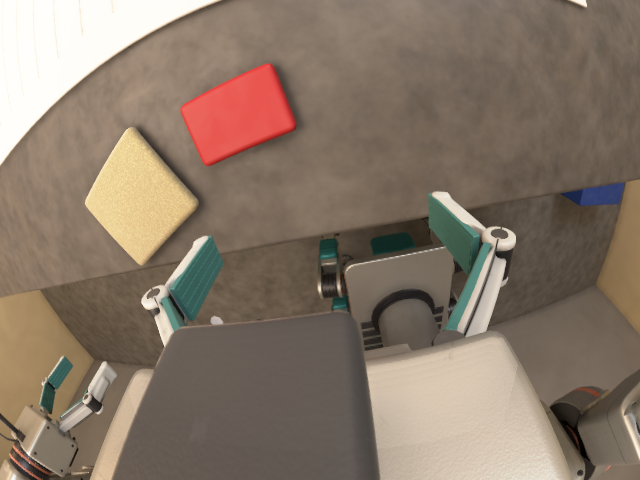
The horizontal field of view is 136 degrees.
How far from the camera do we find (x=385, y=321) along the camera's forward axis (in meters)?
0.692

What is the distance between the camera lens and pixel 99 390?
215 millimetres

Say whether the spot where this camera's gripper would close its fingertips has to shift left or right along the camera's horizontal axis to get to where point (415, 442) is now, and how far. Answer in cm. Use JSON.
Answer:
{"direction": "right", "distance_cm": 1.6}

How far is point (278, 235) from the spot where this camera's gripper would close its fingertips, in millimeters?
217

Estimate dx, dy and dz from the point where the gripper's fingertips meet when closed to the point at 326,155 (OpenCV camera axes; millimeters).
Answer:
(8, -99, 153)

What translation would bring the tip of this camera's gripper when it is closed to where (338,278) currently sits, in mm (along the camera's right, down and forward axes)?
(55, 120, 614)

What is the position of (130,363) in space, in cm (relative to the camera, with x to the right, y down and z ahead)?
(-181.3, 118.1, 194.0)

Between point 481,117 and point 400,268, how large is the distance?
45.5 centimetres

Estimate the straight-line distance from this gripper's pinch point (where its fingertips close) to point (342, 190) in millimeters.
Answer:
188

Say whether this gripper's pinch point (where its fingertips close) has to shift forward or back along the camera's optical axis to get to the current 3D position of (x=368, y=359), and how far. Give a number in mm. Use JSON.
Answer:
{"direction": "back", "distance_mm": 120}

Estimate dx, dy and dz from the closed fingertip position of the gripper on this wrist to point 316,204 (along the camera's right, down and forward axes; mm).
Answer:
(-4, -41, 186)

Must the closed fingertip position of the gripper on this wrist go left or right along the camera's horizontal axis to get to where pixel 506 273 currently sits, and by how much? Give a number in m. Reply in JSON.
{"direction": "right", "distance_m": 0.088}

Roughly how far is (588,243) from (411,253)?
73.81 inches

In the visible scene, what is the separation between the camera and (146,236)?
1.179 ft

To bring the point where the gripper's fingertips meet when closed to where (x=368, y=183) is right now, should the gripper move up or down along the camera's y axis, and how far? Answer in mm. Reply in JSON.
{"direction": "up", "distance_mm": 68}

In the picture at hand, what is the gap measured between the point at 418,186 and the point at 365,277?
1.272 feet

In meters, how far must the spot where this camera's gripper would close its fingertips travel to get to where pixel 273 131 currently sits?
0.179

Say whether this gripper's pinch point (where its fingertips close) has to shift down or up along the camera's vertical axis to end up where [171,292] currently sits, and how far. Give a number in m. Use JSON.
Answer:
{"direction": "down", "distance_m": 0.034}

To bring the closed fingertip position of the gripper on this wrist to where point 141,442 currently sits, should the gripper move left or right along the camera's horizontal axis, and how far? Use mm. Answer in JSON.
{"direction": "left", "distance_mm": 21}

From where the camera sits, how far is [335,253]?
834mm
